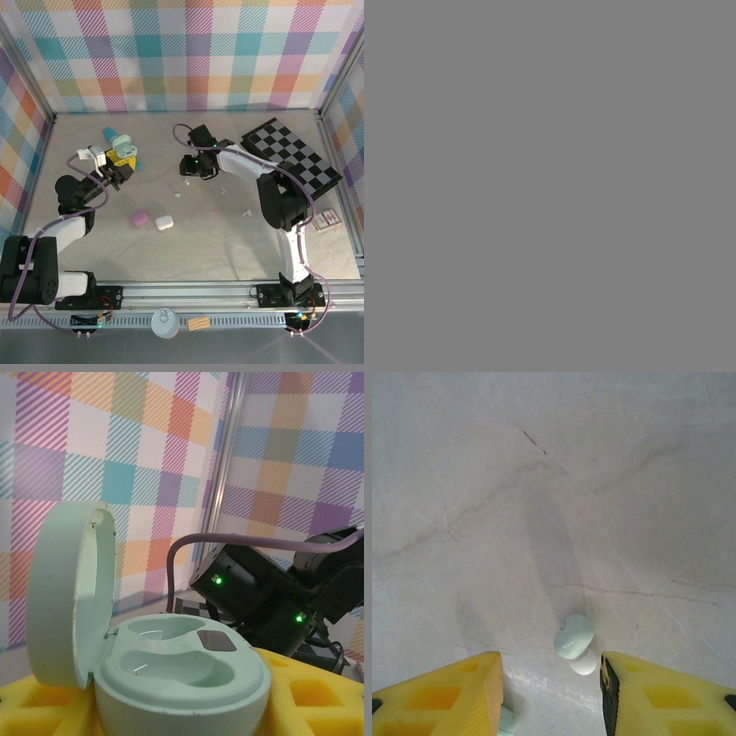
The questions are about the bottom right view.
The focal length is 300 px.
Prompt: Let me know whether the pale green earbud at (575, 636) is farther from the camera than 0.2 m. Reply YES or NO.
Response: NO.

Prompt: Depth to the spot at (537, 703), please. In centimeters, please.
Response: That's 16 cm.

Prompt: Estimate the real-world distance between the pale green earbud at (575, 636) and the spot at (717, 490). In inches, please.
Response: ~3 in

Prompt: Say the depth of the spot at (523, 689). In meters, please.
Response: It's roughly 0.16 m from the lens.

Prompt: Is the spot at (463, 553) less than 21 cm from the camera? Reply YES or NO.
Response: YES.

